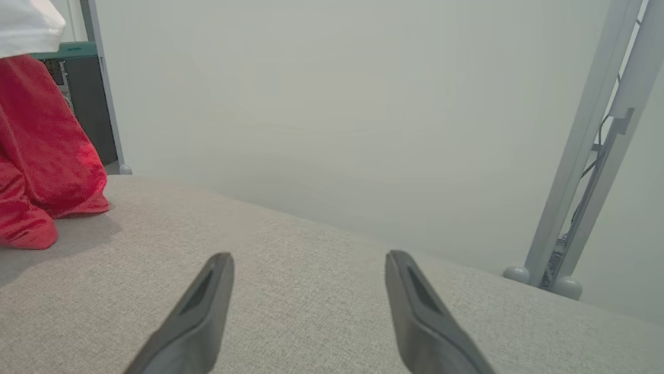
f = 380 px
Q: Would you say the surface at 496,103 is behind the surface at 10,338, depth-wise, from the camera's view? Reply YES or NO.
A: YES.
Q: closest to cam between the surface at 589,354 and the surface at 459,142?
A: The surface at 589,354.
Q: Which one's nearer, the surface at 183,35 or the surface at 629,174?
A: The surface at 629,174.
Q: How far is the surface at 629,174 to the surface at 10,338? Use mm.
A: Approximately 690 mm.
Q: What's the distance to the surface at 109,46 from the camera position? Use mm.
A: Approximately 849 mm.
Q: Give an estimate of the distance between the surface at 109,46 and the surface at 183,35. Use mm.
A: Approximately 232 mm.
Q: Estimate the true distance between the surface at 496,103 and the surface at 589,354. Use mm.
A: Approximately 387 mm.
